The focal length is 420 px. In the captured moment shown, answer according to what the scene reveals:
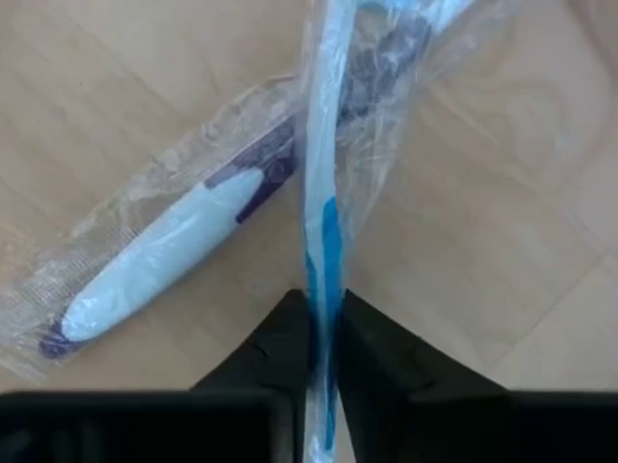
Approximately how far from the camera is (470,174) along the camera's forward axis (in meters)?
0.086

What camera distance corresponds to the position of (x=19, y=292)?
73mm

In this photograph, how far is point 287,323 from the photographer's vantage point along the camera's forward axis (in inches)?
3.20

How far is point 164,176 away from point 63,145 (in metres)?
0.019

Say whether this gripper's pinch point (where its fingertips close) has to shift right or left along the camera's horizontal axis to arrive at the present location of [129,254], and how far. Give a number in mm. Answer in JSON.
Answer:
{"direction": "left", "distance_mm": 36}

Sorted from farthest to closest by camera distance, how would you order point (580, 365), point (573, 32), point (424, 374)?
1. point (580, 365)
2. point (573, 32)
3. point (424, 374)

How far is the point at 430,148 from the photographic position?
83mm

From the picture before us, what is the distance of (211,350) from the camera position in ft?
0.276

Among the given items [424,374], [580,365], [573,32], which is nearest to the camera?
[424,374]

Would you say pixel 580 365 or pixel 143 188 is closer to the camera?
pixel 143 188

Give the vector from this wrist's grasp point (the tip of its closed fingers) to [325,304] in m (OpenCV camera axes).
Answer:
(0.001, -0.005, -0.024)

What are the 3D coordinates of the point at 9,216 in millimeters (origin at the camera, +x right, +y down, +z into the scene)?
(-54, -3, 71)

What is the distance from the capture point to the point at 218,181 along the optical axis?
0.249 ft

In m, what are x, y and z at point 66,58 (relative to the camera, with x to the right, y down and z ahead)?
(-0.042, -0.030, 0.068)

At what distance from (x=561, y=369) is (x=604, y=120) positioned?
57mm

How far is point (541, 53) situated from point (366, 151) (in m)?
0.038

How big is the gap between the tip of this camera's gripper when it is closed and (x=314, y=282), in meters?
0.026

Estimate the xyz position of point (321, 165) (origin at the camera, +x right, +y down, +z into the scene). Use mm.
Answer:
(2, -12, 79)

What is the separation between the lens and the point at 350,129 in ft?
0.260

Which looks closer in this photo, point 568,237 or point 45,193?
point 45,193

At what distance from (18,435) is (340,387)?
70 millimetres

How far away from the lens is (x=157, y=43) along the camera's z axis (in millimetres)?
72

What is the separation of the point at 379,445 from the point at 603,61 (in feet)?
0.276

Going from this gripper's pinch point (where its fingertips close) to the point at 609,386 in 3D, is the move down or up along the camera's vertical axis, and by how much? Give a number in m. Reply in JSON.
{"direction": "down", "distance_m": 0.018}

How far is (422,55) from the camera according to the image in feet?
0.255

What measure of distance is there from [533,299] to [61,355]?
101 millimetres
